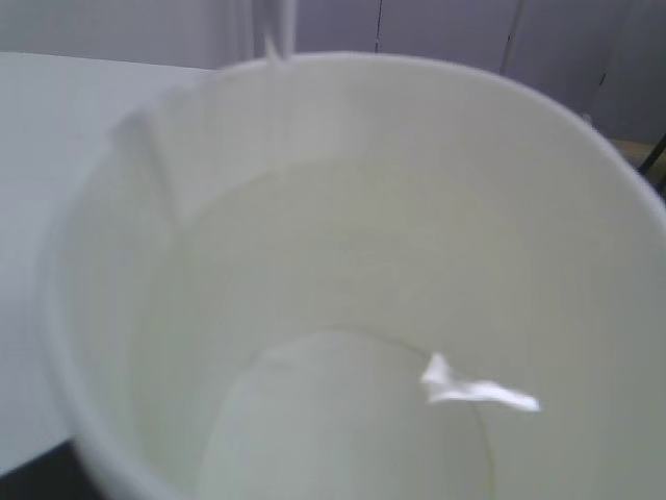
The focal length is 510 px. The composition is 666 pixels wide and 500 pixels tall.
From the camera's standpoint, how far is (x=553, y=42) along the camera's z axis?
1.385 meters

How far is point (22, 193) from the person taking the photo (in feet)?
1.219

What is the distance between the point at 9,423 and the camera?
0.236 m

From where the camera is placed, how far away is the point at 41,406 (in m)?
0.242

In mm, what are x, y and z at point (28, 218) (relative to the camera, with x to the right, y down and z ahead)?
(-206, -10, 350)

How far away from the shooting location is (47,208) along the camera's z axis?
0.358 m

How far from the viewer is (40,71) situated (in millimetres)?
533

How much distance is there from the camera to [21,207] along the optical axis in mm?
359

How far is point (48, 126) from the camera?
17.60 inches

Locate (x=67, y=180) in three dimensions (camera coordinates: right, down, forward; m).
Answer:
(-0.199, -0.039, 0.386)

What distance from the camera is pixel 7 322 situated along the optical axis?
28.0cm
